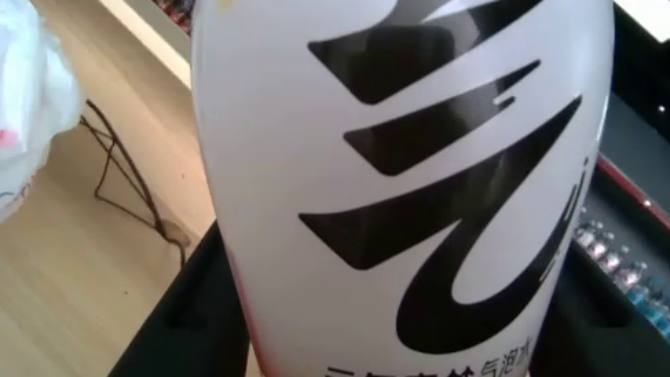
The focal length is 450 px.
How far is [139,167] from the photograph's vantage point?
545 mm

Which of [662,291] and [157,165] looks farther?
[662,291]

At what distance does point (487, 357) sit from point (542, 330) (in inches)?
0.81

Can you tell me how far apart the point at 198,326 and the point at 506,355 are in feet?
0.177

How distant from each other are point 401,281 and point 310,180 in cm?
2.0

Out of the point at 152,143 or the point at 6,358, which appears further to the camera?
the point at 152,143

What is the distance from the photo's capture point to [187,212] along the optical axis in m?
0.529

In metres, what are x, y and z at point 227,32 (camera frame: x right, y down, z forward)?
(-0.014, -0.021, 0.060)

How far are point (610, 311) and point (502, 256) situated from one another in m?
0.031

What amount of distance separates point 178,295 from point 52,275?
12.46 inches

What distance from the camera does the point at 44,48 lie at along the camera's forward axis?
34.4 cm

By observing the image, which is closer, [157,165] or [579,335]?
[579,335]

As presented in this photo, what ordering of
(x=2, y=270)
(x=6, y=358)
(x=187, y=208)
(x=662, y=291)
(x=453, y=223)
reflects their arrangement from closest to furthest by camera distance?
(x=453, y=223)
(x=6, y=358)
(x=2, y=270)
(x=187, y=208)
(x=662, y=291)

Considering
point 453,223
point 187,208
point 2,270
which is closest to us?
point 453,223

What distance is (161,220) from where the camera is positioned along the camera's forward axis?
50.1 centimetres

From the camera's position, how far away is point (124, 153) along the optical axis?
1.648 ft

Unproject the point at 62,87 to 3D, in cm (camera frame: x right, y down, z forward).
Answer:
(-20.2, -7.5, 33.7)

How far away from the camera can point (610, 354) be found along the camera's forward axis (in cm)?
6.9

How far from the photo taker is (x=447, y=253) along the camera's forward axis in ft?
0.207

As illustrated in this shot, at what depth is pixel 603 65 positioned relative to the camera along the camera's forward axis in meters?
0.061

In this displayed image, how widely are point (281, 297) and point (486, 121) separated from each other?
4.1 centimetres

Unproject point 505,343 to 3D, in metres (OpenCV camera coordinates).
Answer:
(0.029, 0.026, 0.073)

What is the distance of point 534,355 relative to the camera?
9.1cm
